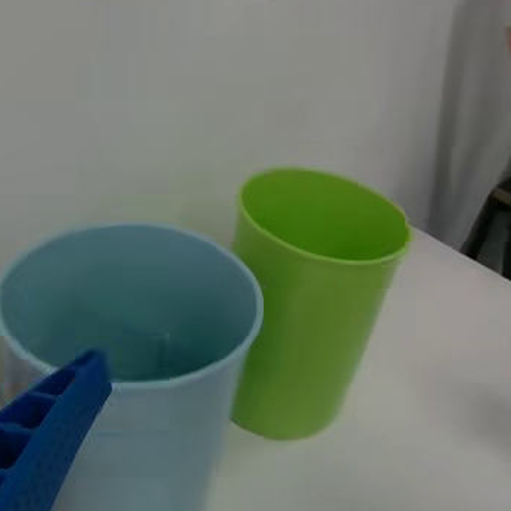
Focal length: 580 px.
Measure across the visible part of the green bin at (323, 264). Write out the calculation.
Real size: about 26.7 cm
Edges: (239, 424), (340, 177)
Size in pixels = sqrt((340 - 239)^2 + (424 - 177)^2) = 267 px
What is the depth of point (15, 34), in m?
0.418
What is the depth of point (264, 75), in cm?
64.7
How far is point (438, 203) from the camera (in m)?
1.293
